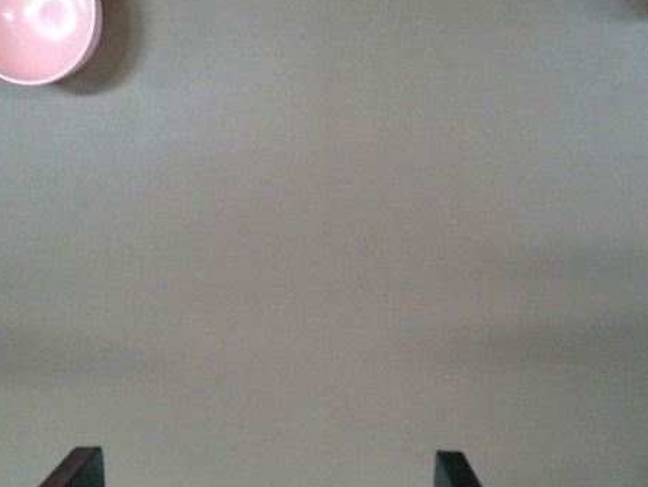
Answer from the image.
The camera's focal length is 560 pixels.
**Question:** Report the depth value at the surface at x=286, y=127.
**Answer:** About 56.3 centimeters

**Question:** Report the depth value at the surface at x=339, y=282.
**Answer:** About 58.9 centimeters

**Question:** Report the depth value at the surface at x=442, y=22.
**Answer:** About 53.5 centimeters

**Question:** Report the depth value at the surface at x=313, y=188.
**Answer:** About 57.2 centimeters

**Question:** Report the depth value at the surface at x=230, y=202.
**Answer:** About 58.1 centimeters

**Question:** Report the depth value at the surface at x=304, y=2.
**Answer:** About 54.0 centimeters

